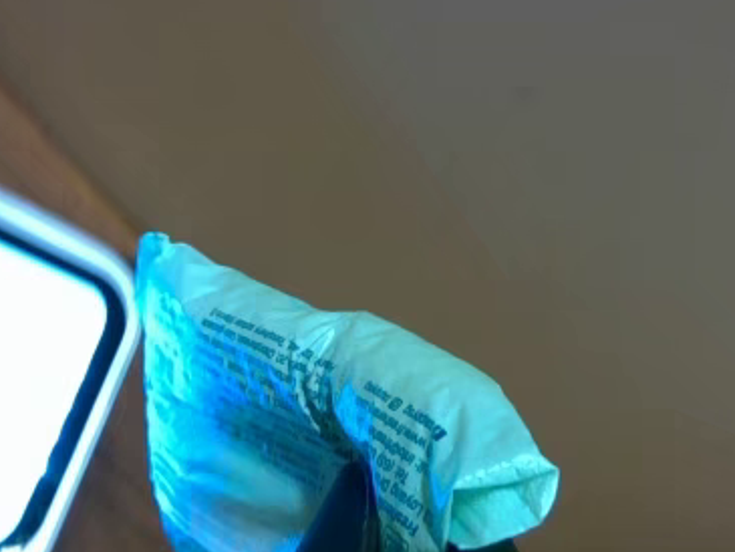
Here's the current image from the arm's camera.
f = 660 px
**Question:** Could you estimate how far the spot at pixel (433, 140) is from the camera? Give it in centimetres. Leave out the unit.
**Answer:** 26.3

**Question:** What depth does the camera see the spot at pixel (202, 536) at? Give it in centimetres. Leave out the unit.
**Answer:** 12.2

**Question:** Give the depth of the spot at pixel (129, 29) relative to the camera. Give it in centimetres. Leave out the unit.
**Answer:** 26.6

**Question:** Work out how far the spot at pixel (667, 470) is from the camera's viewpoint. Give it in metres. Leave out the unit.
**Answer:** 0.358

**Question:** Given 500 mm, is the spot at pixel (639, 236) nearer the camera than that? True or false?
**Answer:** true

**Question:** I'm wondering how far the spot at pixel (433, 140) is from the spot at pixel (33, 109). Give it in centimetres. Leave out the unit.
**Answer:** 18.7

